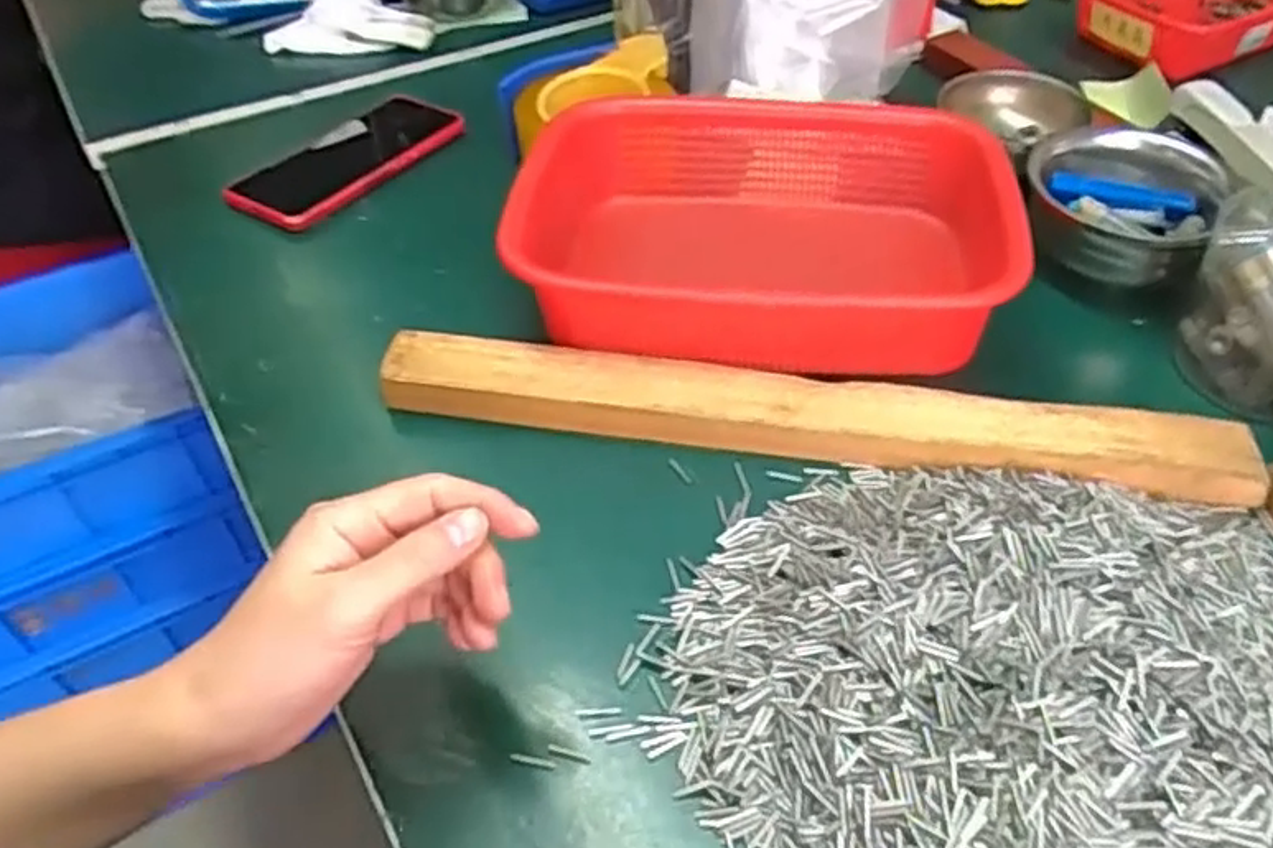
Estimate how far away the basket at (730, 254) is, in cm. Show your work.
Endpoints: (497, 221), (1032, 250)
Actual span ≈ 32.9 cm
Apparent span = √((1032 - 497)² + (250 - 221)²) = 536 px
Focal length ≈ 980 px
Depth = focal length × actual span / apparent span = 980 × 32.9 / 536 = 60.2 cm
